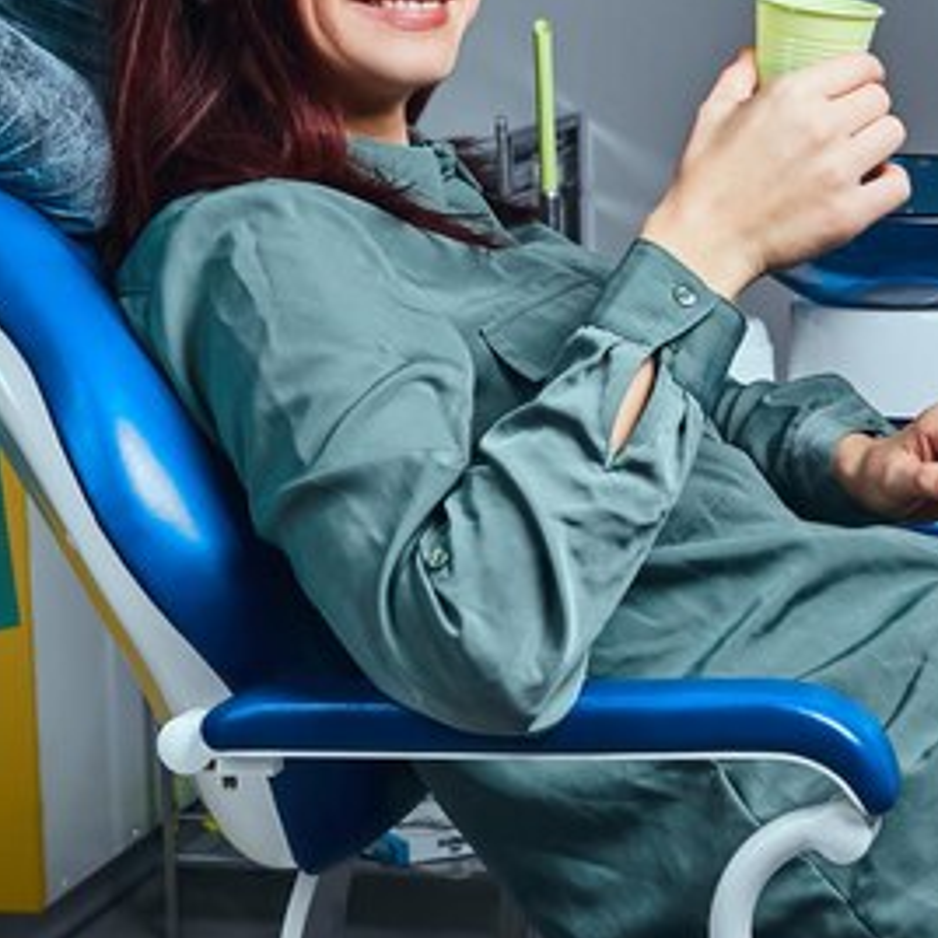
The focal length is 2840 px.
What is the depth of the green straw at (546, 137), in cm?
189.1
